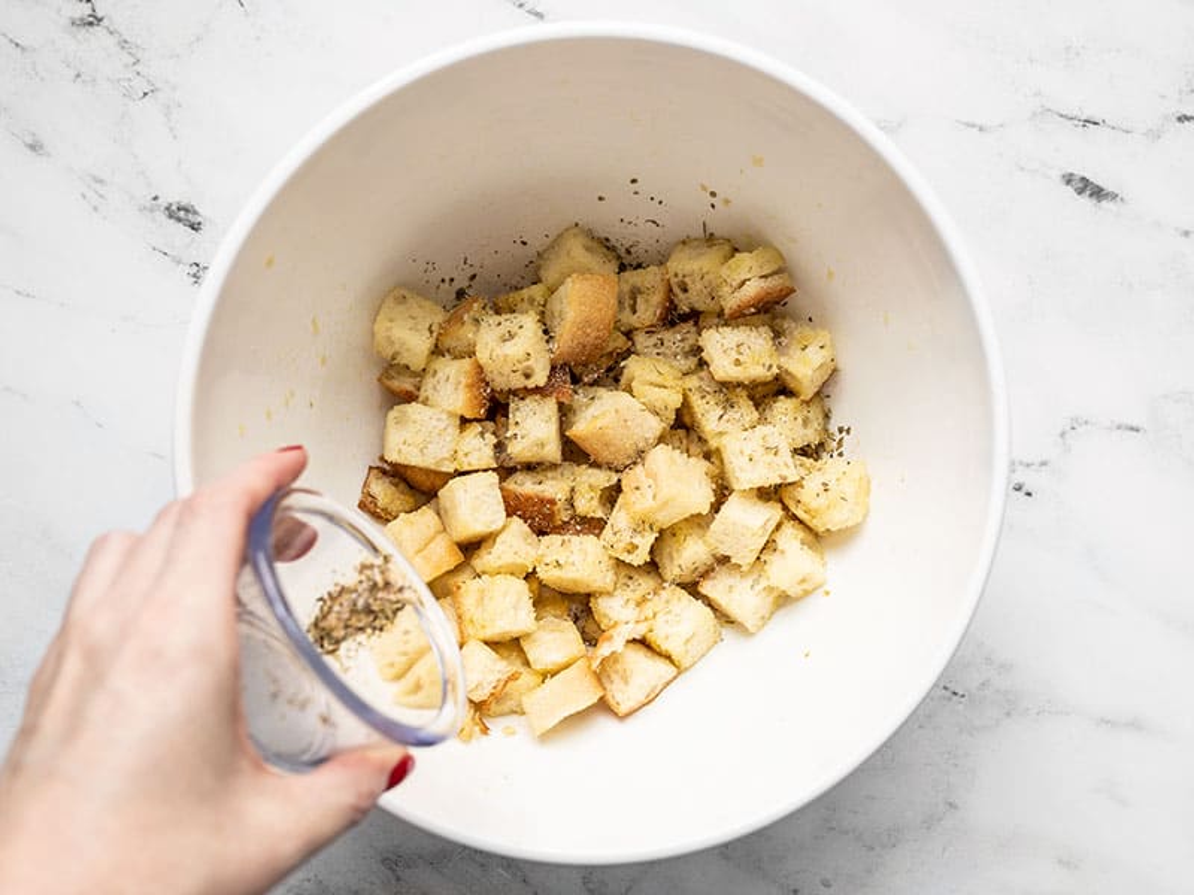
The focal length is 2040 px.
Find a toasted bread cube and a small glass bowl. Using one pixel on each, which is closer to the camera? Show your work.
Toasted bread cube: at (612, 427), depth: about 68.2 cm
Small glass bowl: at (293, 664), depth: about 56.0 cm
Depths: 56.0 < 68.2
Closer: small glass bowl
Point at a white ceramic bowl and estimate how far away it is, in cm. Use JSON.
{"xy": [497, 211], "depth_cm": 69.1}
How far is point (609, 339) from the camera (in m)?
0.704
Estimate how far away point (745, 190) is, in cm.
67.7
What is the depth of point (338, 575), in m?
0.595
